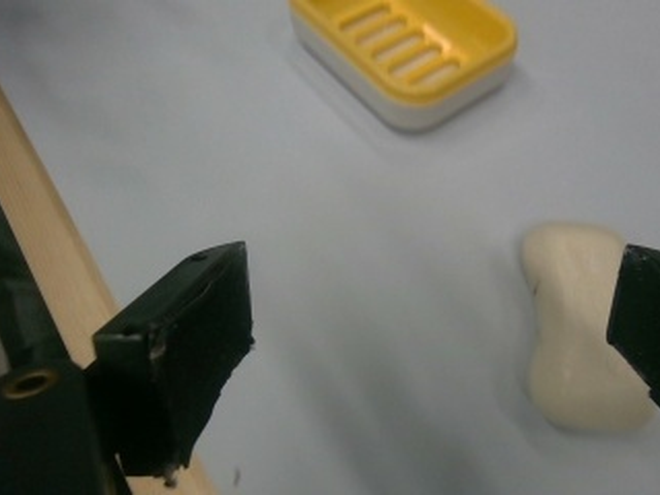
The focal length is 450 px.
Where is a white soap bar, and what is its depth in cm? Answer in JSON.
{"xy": [590, 392], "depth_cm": 17.0}
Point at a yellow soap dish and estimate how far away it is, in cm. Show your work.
Location: (417, 54)
Opposite edges: (326, 64), (510, 64)
Size in the image = 510 - 326 = 184 px
Physical size ~ 10.9 cm
Depth = focal length * physical size / size in the image = 450 * 10.9 / 184 = 26.7 cm
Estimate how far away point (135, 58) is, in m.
0.288
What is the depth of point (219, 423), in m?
0.189
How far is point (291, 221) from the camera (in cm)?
23.6
